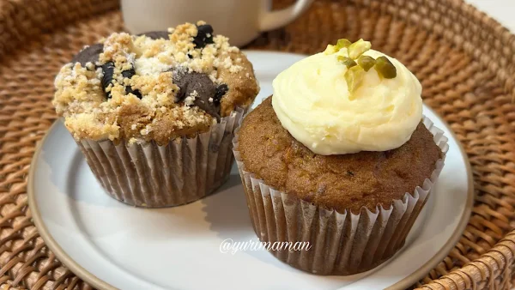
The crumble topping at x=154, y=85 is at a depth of twenty-nine centimetres.
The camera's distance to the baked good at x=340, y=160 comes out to twenty-six centimetres.
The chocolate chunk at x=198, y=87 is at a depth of twenty-nine centimetres.
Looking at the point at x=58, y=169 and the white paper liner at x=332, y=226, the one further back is the point at x=58, y=169.
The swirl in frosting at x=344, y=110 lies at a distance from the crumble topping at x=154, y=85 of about eight centimetres.
